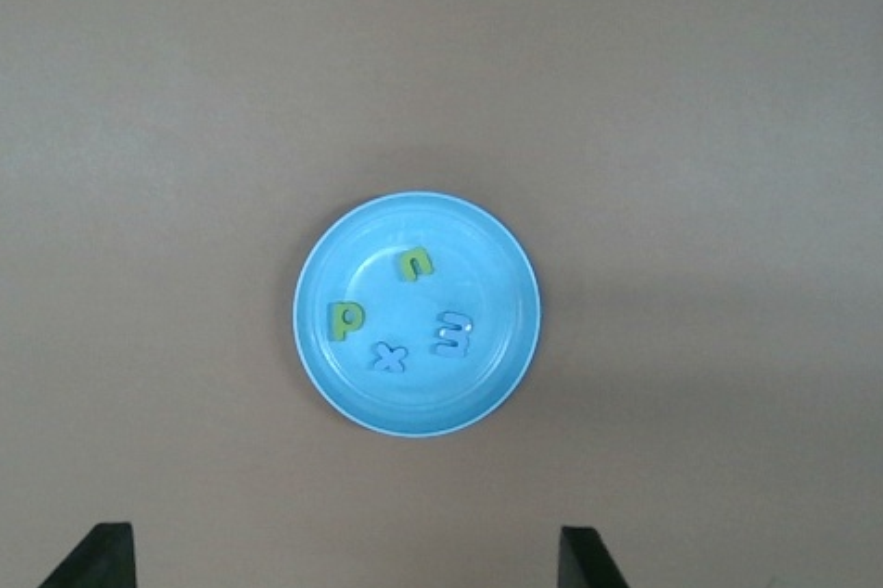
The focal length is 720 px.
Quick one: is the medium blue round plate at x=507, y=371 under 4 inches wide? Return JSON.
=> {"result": false}
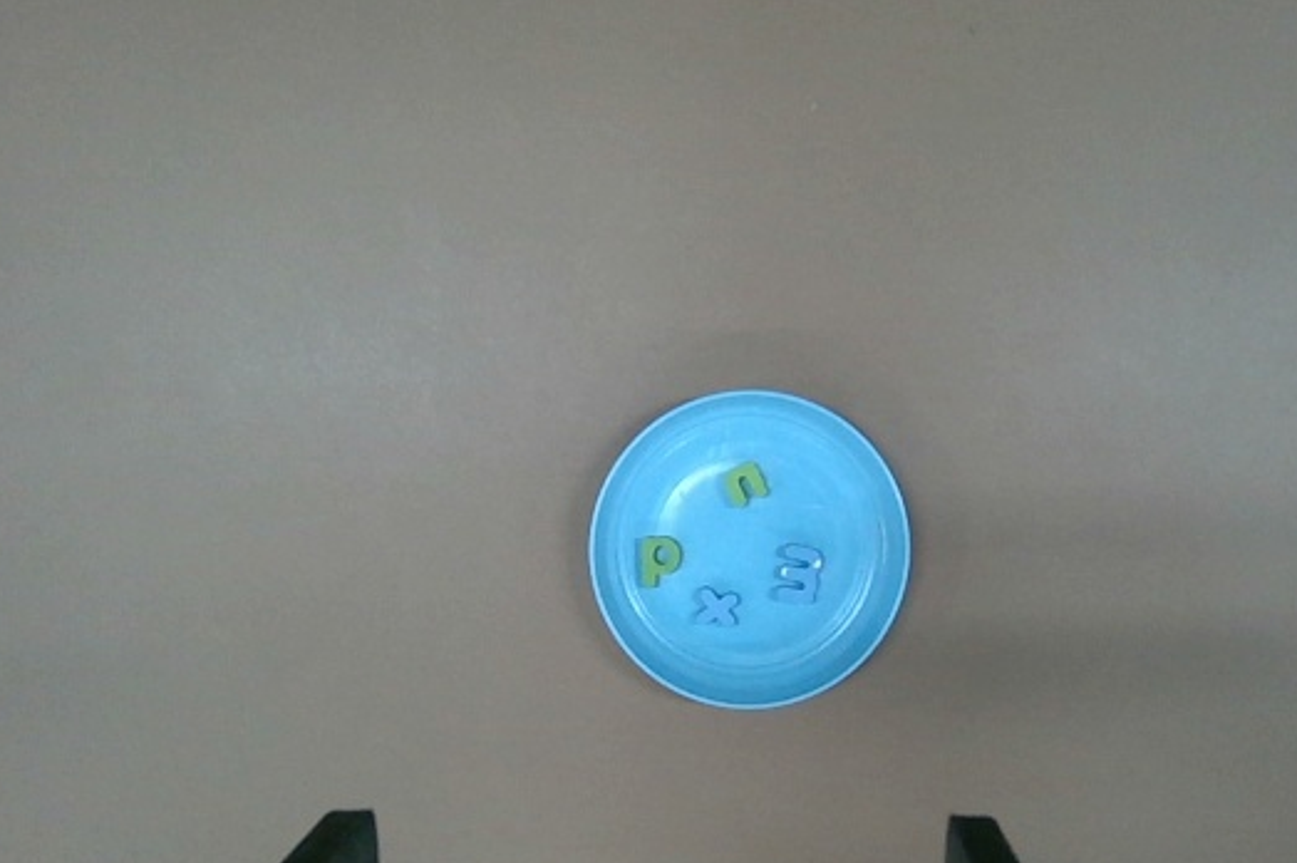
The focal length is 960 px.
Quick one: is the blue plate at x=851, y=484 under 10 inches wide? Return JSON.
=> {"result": true}
